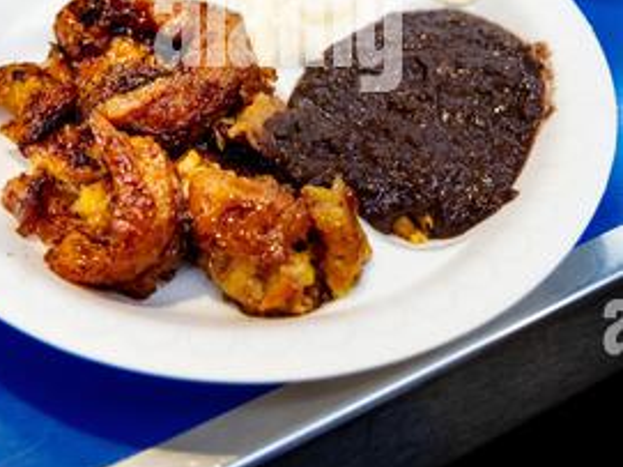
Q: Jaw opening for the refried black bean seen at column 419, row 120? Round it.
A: I'd estimate 10 centimetres.
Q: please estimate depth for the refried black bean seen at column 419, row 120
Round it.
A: The camera is 56 centimetres from the refried black bean seen at column 419, row 120.
